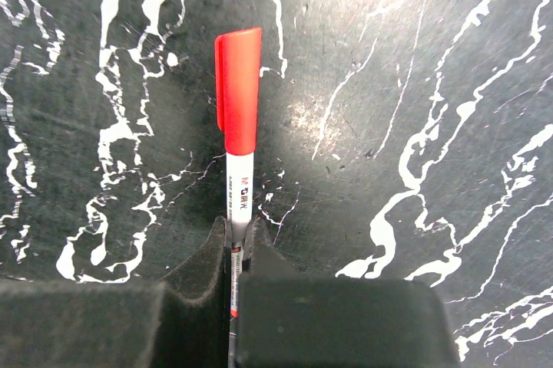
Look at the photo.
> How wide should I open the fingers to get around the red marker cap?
0.5 inches
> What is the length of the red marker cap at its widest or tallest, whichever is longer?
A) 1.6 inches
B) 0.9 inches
A
